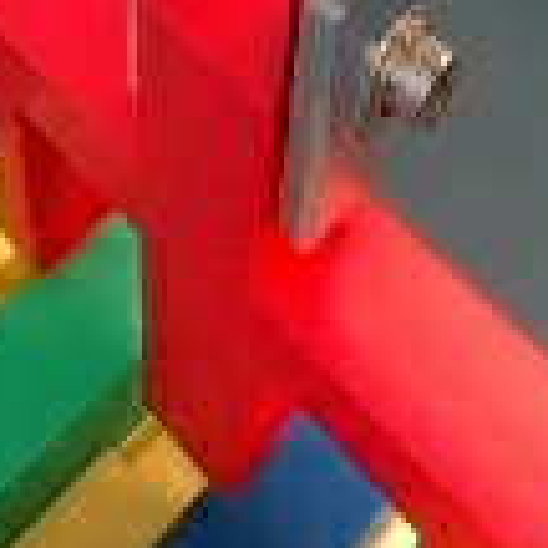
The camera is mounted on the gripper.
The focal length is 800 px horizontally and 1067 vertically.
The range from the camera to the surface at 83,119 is 16.6 cm.
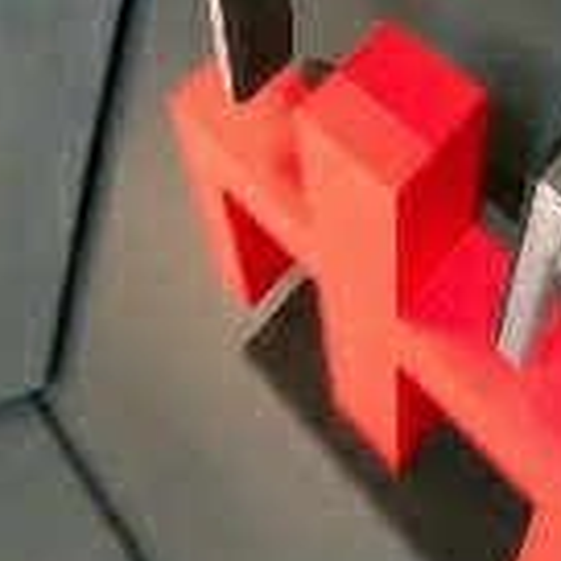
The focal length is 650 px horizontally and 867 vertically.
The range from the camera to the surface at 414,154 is 13.1 cm.
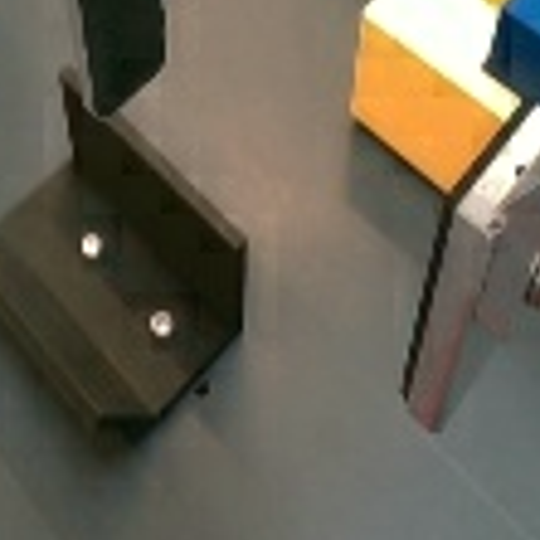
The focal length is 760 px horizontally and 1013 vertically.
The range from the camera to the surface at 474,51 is 37.8 cm.
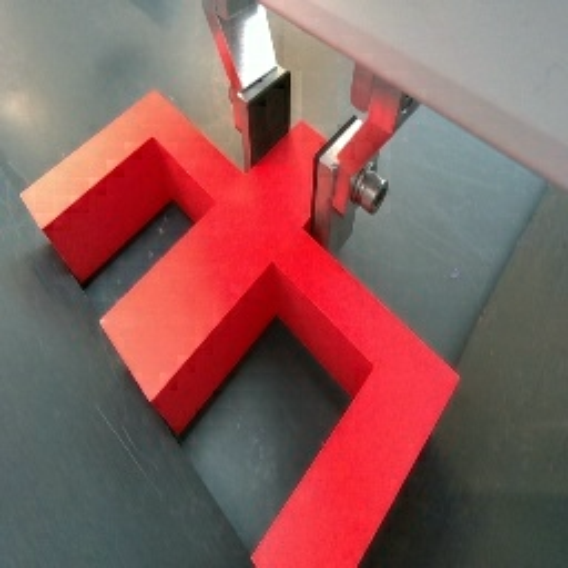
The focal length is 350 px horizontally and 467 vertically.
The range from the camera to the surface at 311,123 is 19.6 cm.
